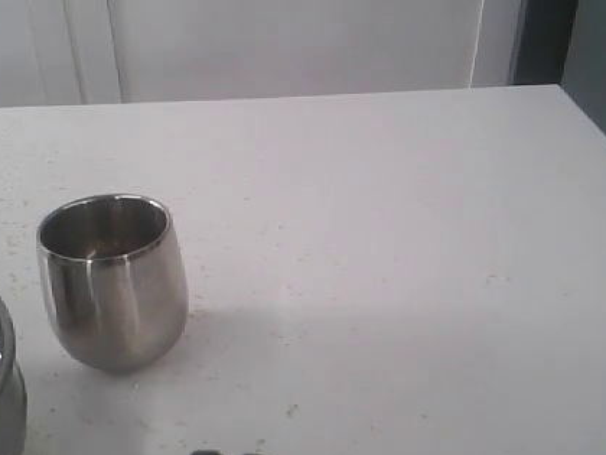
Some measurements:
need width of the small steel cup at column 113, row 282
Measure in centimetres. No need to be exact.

7cm.

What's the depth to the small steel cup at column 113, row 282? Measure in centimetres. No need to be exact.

35cm.

